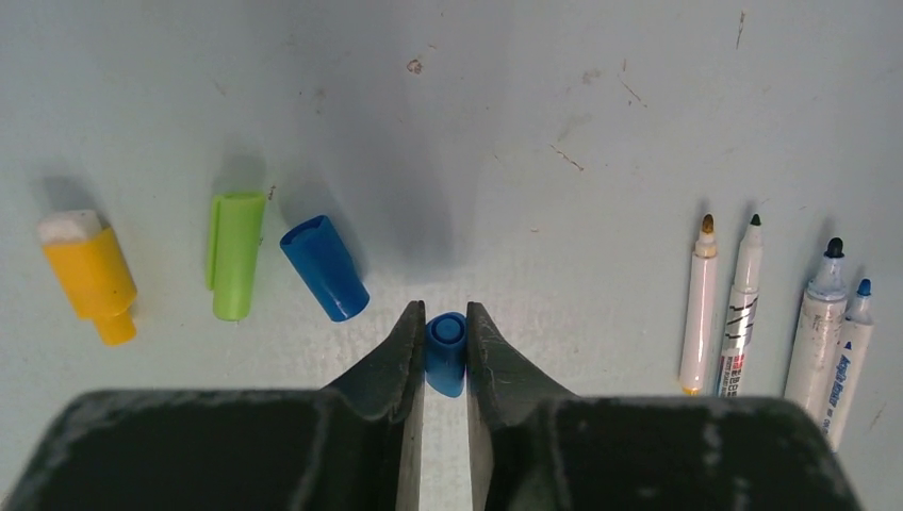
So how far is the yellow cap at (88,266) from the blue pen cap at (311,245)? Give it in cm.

6.0 centimeters

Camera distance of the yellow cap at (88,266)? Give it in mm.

126 millimeters

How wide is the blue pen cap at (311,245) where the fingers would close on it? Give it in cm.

1.6 centimeters

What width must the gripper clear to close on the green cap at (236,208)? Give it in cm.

1.4 centimeters

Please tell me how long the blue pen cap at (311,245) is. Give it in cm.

3.2 centimeters

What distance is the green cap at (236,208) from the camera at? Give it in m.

0.128 meters

